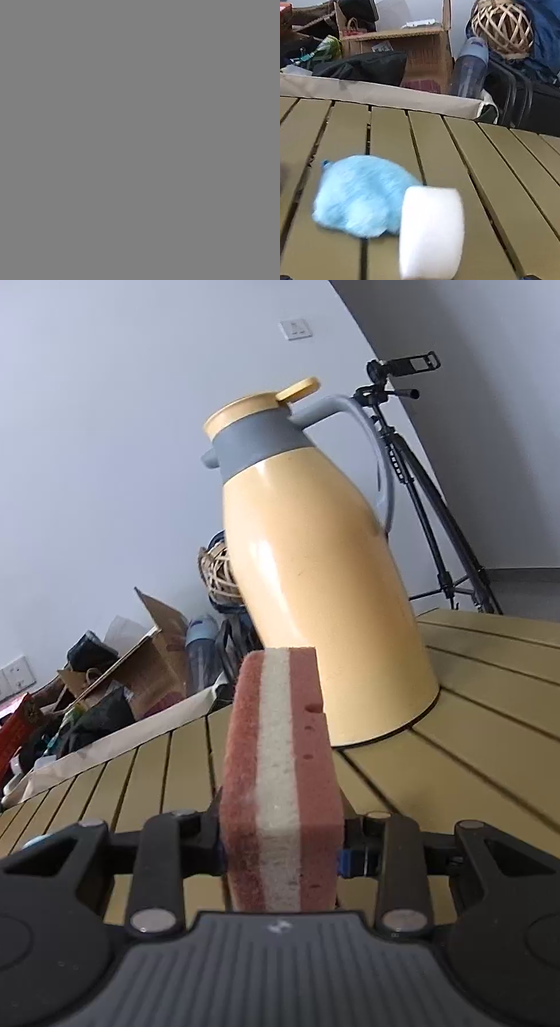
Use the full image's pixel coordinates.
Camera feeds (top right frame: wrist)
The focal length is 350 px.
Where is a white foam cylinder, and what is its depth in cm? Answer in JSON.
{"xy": [432, 241], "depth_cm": 20.5}
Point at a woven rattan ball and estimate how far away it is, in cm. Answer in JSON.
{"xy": [501, 23], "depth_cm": 88.8}
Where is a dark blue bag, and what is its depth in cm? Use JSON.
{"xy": [555, 21], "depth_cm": 85.7}
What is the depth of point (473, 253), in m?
0.269
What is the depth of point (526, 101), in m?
0.580
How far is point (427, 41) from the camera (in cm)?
68.2
